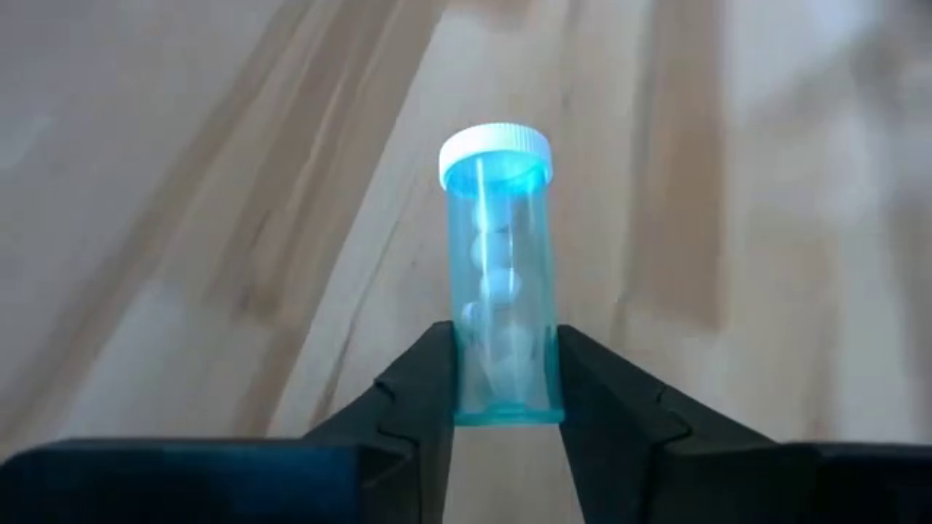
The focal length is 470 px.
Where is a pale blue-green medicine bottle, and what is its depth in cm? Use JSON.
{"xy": [497, 165], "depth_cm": 10.0}
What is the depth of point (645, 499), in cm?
6.3
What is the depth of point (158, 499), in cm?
3.5
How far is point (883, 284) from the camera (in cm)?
18.8
